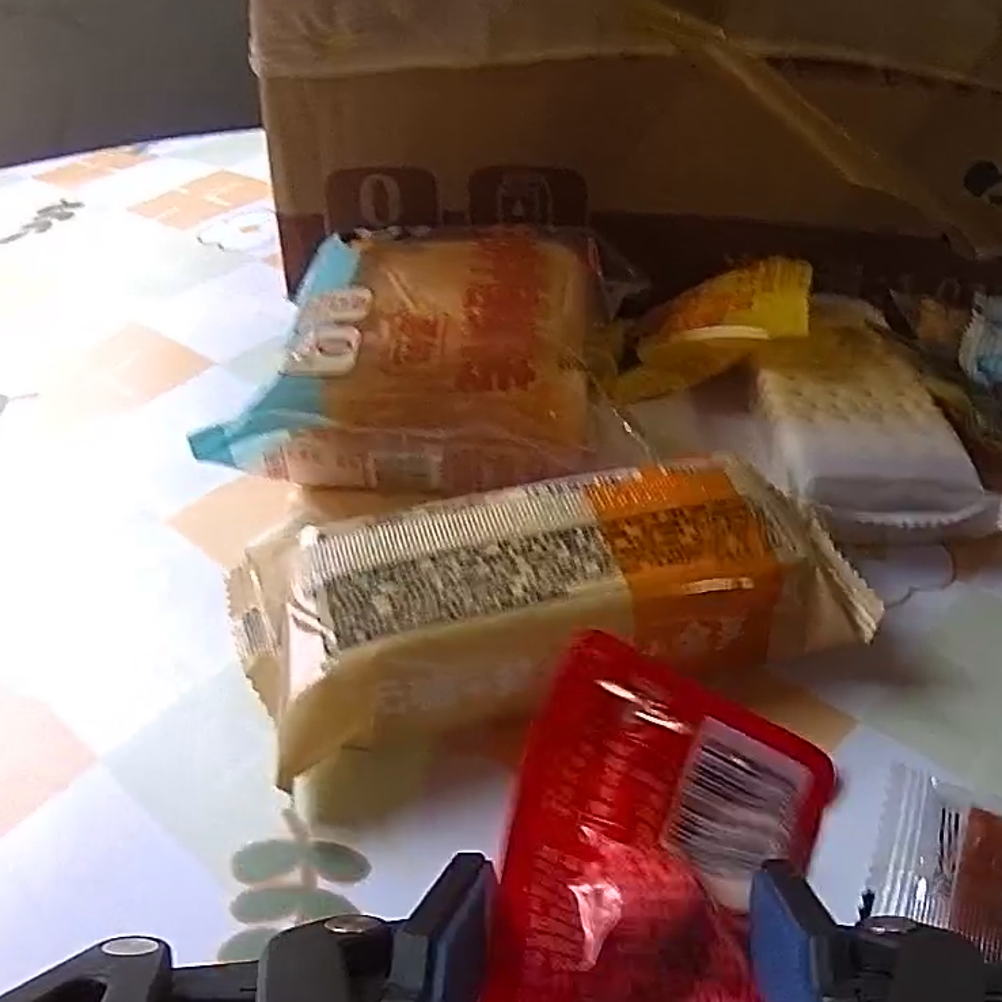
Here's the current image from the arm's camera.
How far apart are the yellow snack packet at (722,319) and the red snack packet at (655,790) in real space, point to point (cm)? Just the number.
13.8
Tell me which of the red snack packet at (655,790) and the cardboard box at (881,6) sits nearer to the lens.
red snack packet
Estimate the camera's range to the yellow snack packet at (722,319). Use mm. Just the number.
240
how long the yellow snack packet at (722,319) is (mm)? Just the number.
47
